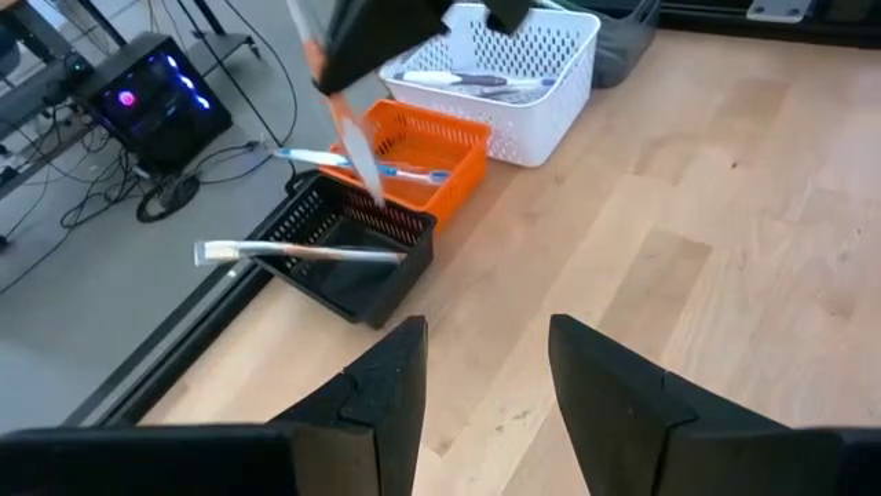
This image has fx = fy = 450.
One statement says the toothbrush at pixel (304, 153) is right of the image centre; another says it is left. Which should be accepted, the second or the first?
the second
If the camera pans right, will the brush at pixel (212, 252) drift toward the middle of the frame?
no
